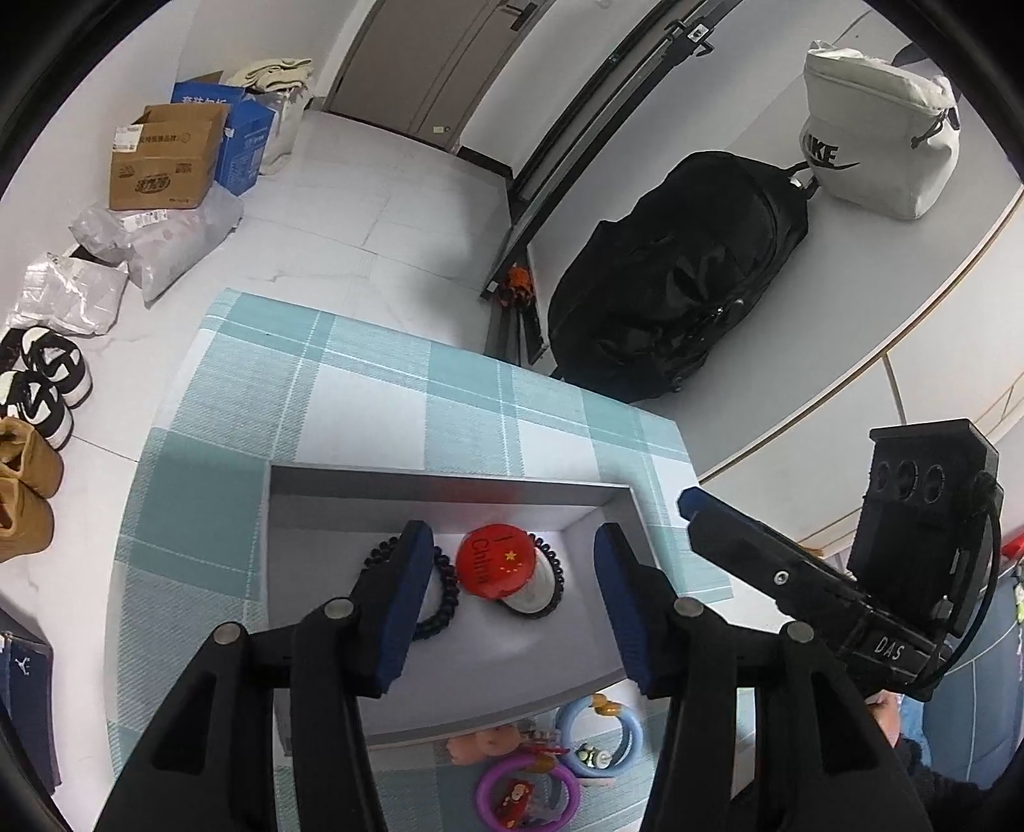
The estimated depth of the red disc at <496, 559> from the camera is 0.193 metres.
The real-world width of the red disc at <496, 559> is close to 0.041 metres.
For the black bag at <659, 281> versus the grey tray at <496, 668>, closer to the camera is the grey tray.
